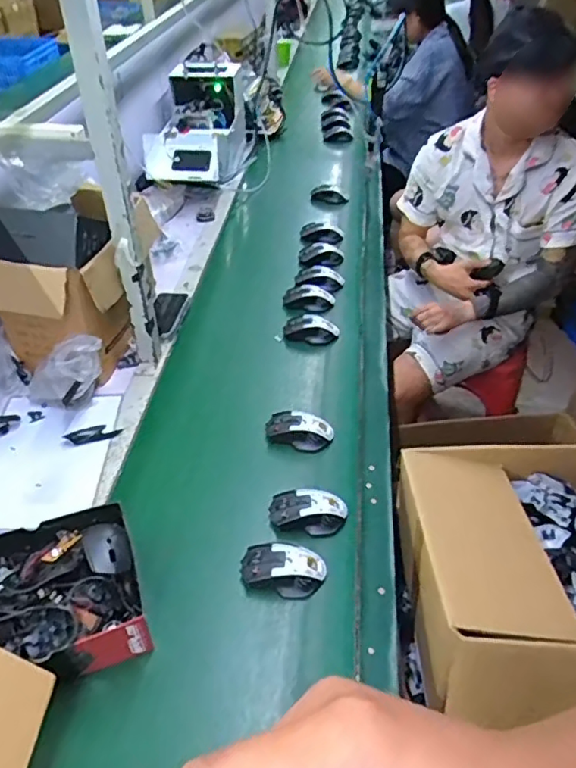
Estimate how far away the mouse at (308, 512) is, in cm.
88.7
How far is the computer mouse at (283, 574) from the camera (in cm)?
81.3
